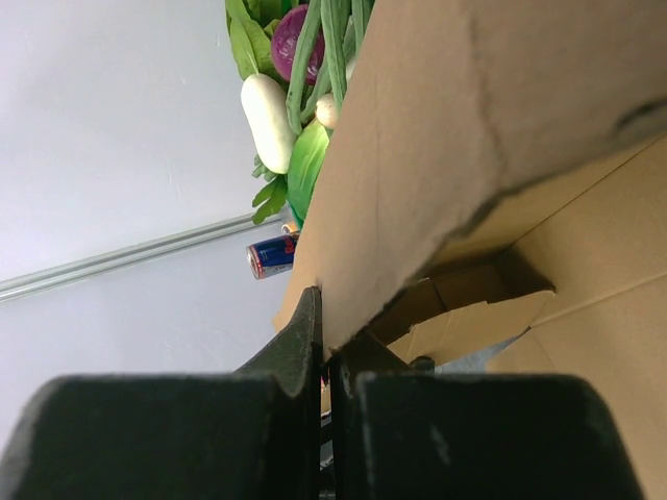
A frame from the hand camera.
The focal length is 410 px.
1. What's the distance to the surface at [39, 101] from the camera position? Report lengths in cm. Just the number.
49.5
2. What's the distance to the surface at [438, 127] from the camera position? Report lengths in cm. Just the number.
6.6
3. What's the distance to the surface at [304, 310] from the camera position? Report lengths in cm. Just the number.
12.2
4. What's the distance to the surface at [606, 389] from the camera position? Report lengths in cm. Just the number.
26.3
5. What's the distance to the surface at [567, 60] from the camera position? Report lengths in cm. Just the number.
5.2
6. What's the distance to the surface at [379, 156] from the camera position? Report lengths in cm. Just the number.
9.1
